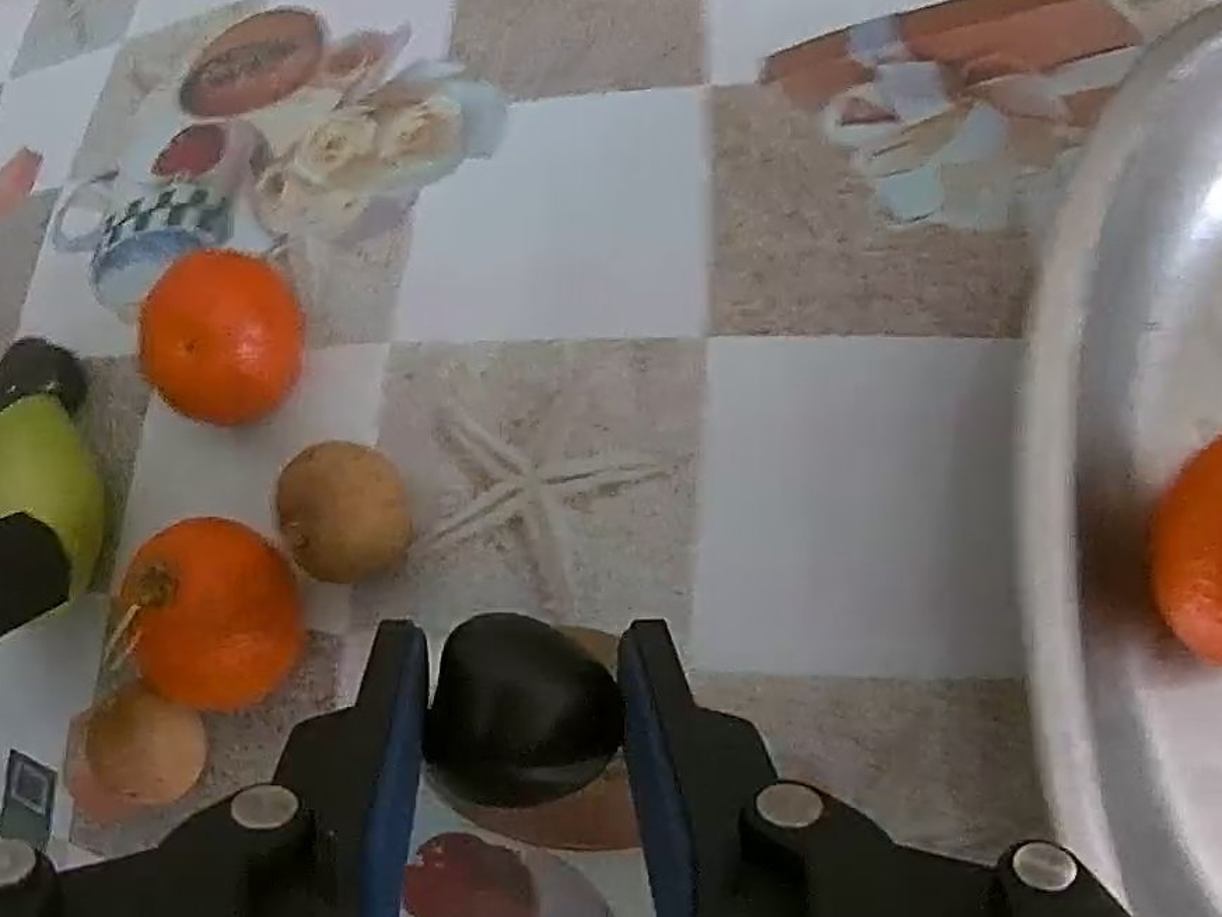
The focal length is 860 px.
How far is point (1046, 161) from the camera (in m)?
0.149
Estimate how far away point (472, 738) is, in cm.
11.1
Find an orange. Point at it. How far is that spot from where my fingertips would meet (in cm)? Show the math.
Where the fingertips would meet: pixel (519, 662), depth ≈ 12.9 cm
Orange: pixel (217, 326), depth ≈ 16.7 cm
Ahead = object depth - fingertip depth = 16.7 - 12.9 = 3.8 cm
Right of the fingertips ≈ -6.1 cm
Down from the fingertips ≈ -5.7 cm
Total distance = √(ahead² + right² + down²) = √(3.8² + (-6.1)² + (-5.7)²) = 9.2 cm
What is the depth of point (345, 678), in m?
0.164
